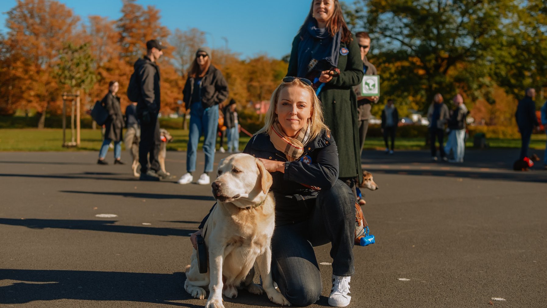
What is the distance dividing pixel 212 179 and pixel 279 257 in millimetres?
8339

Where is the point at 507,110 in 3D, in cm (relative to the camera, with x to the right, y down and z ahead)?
(2792, -522, 6569)

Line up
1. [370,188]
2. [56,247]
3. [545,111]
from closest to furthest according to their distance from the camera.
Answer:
1. [56,247]
2. [370,188]
3. [545,111]

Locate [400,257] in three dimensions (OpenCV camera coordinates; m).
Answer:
(1.19, 0.97, 5.15)

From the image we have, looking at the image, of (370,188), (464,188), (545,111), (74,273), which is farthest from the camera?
(545,111)

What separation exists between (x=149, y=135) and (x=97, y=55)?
2120 inches

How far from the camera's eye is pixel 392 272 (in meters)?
4.60

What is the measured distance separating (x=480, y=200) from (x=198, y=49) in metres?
5.80

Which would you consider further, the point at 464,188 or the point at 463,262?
the point at 464,188

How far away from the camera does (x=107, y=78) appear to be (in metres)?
54.9

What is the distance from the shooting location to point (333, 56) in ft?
17.6

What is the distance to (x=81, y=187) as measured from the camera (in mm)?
10125

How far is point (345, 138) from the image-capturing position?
5145mm

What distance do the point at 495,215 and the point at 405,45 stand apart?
2344 centimetres

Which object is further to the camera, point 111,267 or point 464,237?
point 464,237

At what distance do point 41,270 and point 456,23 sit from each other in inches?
1087

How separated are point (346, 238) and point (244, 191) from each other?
0.87 m

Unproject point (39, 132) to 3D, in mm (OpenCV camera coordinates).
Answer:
(-19367, -1751, 45500)

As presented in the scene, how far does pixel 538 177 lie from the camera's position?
1353cm

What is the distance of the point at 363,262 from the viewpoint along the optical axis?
493 centimetres

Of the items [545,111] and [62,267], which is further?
[545,111]

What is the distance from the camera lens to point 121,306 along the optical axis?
11.8 feet

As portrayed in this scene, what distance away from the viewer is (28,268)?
443 cm
